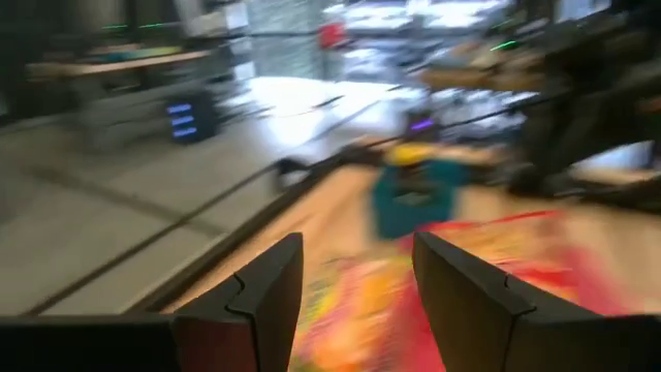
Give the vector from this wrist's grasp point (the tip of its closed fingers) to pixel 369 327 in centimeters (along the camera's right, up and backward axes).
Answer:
(2.0, -9.6, -16.9)

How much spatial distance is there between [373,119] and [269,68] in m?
1.825

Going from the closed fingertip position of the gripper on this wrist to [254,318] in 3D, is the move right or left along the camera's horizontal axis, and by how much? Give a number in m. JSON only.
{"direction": "left", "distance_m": 0.024}

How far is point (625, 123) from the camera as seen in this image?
29.1 cm

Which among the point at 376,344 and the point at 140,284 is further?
the point at 140,284

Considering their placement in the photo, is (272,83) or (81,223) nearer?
(81,223)

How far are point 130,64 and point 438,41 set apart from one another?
3453 mm

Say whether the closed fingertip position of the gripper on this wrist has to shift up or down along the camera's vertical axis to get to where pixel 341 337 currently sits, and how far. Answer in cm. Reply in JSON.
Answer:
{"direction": "down", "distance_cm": 10.5}

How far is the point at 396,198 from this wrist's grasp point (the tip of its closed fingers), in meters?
0.363

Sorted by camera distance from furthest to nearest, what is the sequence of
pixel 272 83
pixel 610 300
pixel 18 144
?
1. pixel 272 83
2. pixel 18 144
3. pixel 610 300

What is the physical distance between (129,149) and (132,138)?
14.8cm

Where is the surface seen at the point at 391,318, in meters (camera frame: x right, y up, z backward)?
(0.049, -0.107, -0.276)

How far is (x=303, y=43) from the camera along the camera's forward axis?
462.6 centimetres

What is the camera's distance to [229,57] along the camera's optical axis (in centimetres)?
423.3

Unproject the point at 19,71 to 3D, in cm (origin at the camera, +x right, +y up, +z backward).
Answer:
(-286.1, 107.3, -302.8)

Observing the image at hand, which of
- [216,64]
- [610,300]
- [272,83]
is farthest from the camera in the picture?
[272,83]

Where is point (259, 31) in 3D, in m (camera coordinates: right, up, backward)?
(-1.010, 2.190, -4.623)

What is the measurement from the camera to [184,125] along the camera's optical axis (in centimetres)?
351.6

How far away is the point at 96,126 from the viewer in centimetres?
344.6

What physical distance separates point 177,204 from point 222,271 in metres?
2.205

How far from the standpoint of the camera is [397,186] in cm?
46.5

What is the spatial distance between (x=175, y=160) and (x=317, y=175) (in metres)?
2.922

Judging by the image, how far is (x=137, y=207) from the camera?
239.2cm

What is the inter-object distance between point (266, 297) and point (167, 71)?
4298 millimetres

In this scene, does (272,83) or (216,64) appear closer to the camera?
(216,64)

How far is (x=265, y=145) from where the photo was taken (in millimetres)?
3479

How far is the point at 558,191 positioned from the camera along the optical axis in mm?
562
